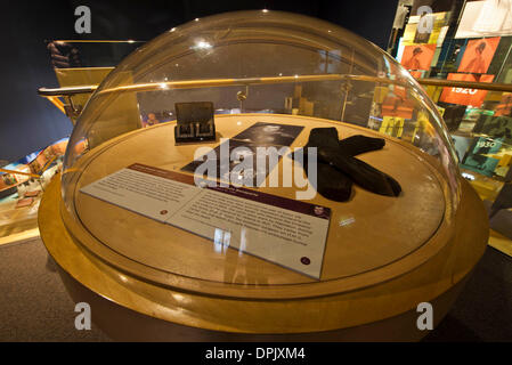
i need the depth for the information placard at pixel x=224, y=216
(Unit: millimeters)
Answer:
643mm.
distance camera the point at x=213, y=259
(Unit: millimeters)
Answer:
552mm.
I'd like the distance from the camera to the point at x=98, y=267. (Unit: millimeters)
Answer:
563mm.
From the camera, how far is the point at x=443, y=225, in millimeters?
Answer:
650mm.
